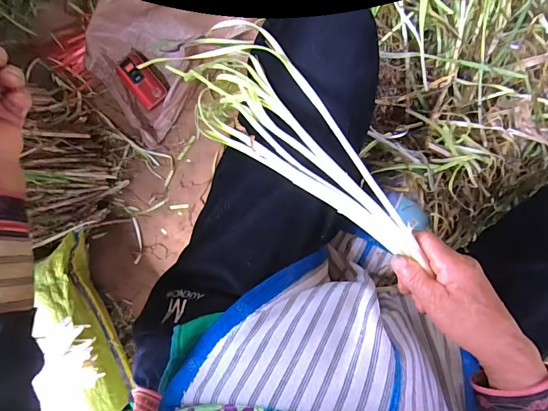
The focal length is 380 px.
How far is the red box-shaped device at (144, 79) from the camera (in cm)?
72.7
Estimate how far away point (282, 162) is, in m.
0.352
